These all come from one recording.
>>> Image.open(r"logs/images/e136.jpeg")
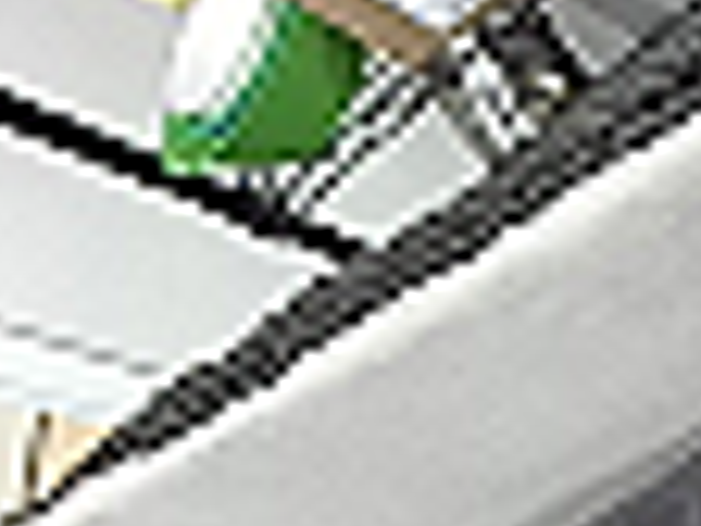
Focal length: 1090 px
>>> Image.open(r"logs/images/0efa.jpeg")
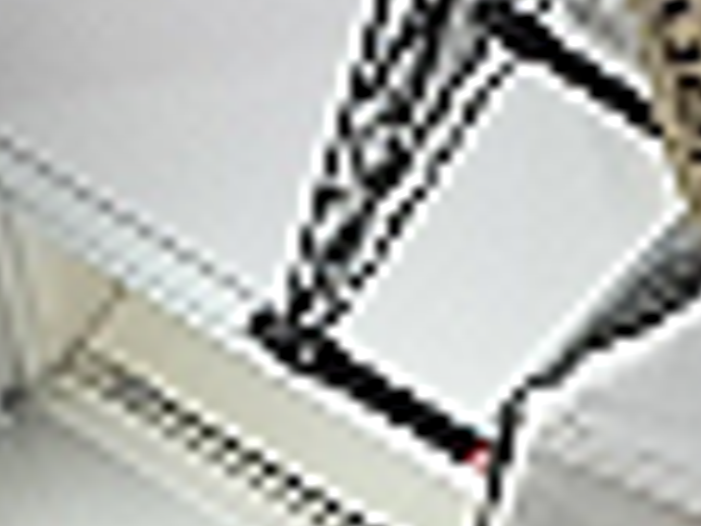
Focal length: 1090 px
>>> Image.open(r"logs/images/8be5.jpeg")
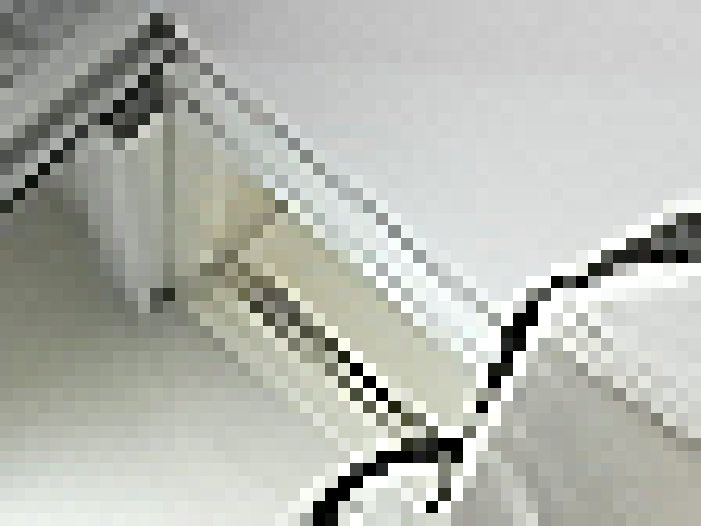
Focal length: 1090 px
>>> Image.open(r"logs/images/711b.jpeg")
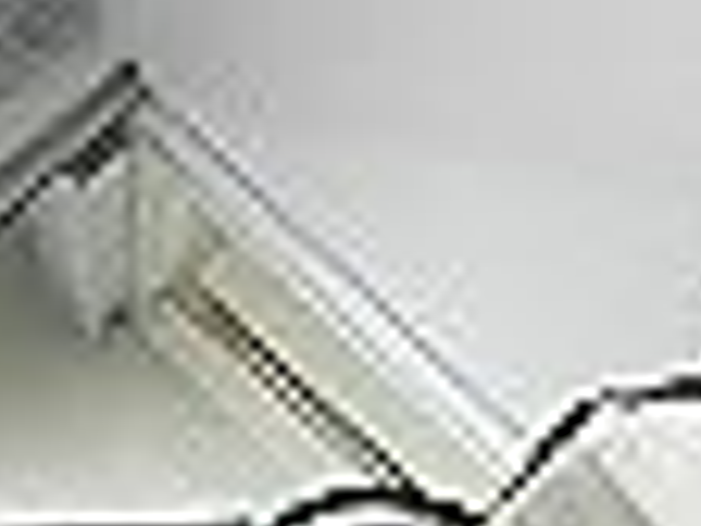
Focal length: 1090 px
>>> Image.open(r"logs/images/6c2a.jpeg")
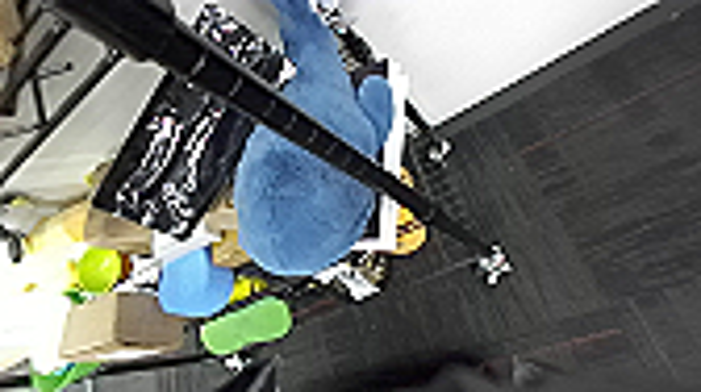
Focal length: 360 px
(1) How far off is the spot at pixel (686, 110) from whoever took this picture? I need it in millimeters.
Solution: 843
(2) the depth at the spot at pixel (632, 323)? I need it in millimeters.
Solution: 800
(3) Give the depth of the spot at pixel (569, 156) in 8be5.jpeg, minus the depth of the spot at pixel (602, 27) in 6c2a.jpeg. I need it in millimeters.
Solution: 282
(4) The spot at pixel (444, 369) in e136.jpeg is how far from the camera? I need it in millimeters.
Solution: 266
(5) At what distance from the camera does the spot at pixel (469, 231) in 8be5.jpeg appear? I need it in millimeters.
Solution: 1563
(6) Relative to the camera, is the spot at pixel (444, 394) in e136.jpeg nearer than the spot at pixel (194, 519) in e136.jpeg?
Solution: Yep
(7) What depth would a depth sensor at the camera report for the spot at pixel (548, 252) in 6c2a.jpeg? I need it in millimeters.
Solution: 916
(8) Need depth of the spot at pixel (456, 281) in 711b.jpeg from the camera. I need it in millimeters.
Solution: 1437
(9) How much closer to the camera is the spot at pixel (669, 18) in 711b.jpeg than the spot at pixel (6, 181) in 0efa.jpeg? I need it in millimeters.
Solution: 919
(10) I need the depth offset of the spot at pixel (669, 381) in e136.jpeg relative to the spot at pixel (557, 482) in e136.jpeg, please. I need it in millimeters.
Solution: -43
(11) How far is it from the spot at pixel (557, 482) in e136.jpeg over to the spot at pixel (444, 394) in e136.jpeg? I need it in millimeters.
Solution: 45
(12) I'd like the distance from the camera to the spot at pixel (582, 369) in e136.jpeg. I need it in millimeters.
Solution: 251
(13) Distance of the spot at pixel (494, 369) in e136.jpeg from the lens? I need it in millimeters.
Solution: 261
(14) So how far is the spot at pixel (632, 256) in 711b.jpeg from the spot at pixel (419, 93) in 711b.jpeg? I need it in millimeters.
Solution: 280
